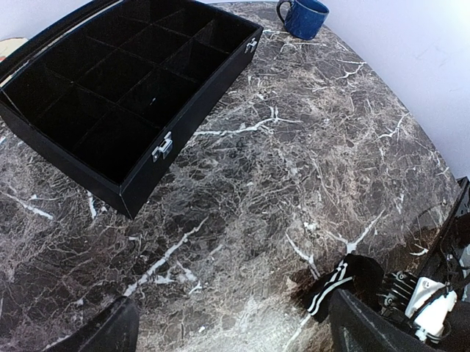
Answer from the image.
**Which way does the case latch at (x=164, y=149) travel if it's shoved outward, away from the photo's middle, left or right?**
Left.

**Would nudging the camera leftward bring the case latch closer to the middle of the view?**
Yes.

